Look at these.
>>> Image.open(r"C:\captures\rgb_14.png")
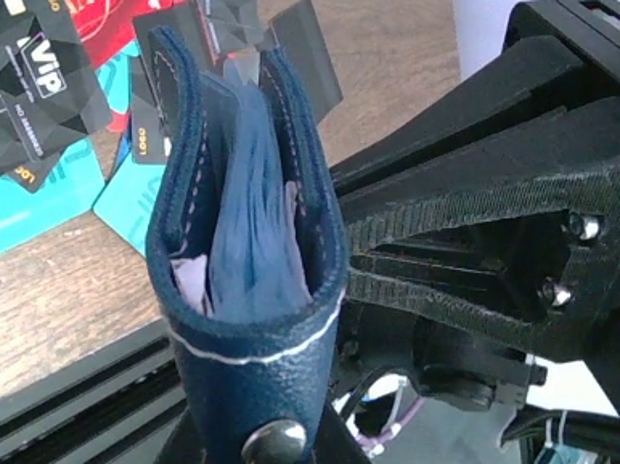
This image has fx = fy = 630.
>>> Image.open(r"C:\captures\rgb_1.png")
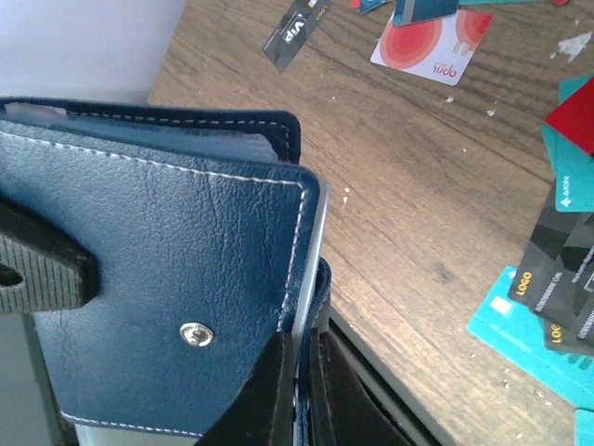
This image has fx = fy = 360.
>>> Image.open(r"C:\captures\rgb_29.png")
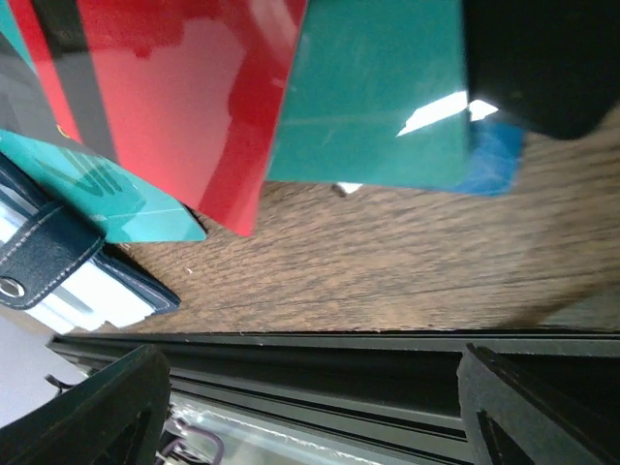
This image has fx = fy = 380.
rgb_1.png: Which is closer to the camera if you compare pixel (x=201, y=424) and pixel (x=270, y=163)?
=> Pixel (x=270, y=163)
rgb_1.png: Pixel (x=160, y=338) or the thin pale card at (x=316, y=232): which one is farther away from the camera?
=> Pixel (x=160, y=338)
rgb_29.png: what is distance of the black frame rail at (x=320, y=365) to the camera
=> 174 mm
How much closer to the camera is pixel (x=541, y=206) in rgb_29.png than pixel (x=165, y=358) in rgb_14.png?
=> 329 mm
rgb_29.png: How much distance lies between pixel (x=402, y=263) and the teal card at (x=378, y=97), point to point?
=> 40 mm
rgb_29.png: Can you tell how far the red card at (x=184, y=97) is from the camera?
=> 71 mm
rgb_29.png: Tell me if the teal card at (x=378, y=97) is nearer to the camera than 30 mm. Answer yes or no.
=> No
